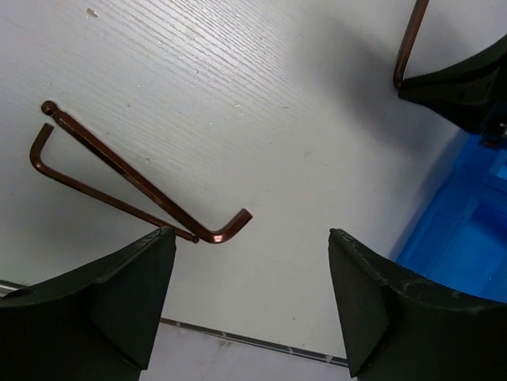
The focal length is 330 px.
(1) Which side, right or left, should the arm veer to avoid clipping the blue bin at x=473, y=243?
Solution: left
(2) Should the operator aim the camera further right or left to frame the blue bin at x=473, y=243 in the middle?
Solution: right
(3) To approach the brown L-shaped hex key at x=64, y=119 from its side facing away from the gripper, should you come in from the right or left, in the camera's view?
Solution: left
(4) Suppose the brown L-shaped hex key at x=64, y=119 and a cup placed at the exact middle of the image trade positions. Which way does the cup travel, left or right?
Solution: left
